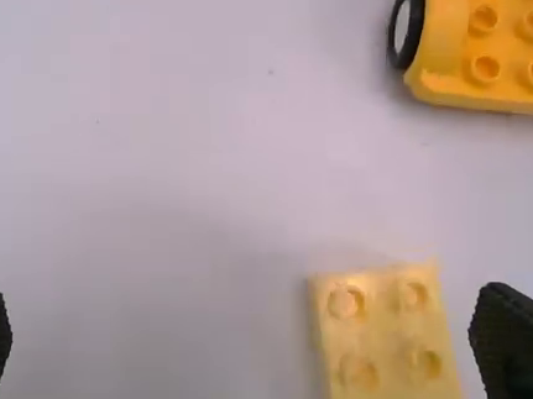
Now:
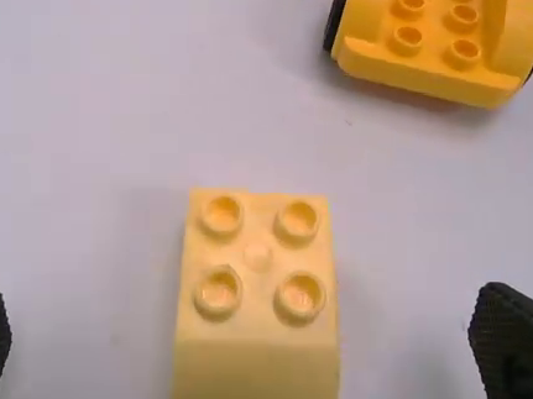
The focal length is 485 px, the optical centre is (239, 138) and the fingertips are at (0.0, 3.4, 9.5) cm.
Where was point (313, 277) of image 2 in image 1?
[434, 354]
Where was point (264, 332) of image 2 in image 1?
out of view
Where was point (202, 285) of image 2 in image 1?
[345, 369]
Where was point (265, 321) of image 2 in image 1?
[401, 395]
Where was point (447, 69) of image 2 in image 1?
[523, 95]
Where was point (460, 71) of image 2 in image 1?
out of view
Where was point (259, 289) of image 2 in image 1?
[391, 367]
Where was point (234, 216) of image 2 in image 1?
[355, 300]
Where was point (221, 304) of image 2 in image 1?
[365, 386]
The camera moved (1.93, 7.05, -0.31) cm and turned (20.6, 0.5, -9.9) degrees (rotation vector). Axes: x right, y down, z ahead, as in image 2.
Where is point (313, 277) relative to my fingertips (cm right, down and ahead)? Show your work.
Same point in image 1: (434, 354)
Lens distortion: small
With the camera's turn undone = (434, 354) rotated by (-20.6, -0.5, 9.9) degrees = (417, 659)
Parallax in y = 659 - 277 = 382 px
Pixels from centre = 659 - 138 = 521 px
Depth = (focal length · move down - pixels from centre · move ahead) / parallax = (485 · 7.05 - 521 · (-0.31)) / 382 = (3419.25 - (-161.51)) / 382 = 3580.76 / 382 = 9.4 cm
Right of the camera = (x - centre x) · depth / focal length = (313 - 239) · 9.4 / 485 = 1.4 cm
Down from the camera = (y - centre y) · depth / focal length = (277 - 138) · 9.4 / 485 = 2.7 cm
From the fingertips = (right, down, depth) - fingertips = (1.4, 2.7, 9.4) - (0.0, 3.4, 9.5) = (1.4, -0.7, -0.1) cm
Is that point where the fingertips would close? yes
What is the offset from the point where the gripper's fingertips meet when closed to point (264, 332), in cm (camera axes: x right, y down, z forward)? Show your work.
Same point in image 1: out of view, so can't triangulate
Depth ≈ 8.8 cm
Right of the camera = (x - centre x) · depth / focal length = (264 - 239) · 8.8 / 485 = 0.5 cm
Down from the camera = (y - centre y) · depth / focal length = (332 - 138) · 8.8 / 485 = 3.5 cm
From the fingertips = (right, down, depth) - fingertips = (0.5, 3.5, 8.8) - (0.0, 3.4, 9.5) = (0.5, 0.1, -0.7) cm
Is that point where the fingertips would close? yes
